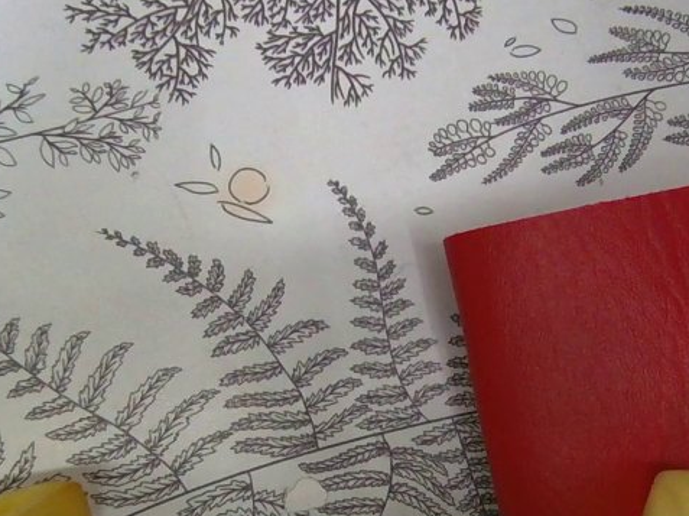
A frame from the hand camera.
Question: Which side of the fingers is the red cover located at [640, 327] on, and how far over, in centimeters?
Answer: From here, 4.6 centimeters right.

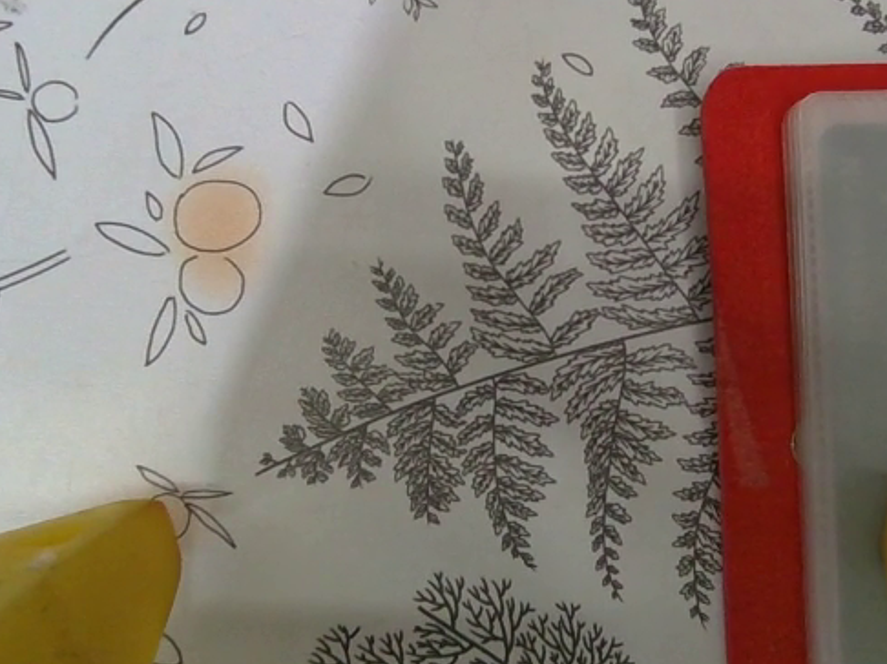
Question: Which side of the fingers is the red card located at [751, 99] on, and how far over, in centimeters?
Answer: From here, 3.3 centimeters right.

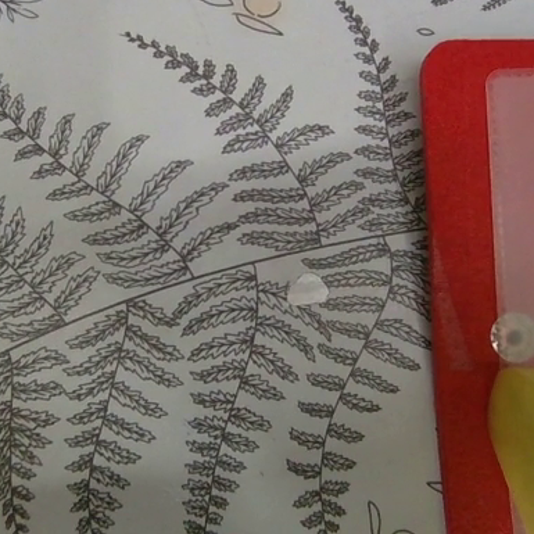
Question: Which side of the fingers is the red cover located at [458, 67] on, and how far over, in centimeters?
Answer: From here, 4.4 centimeters right.

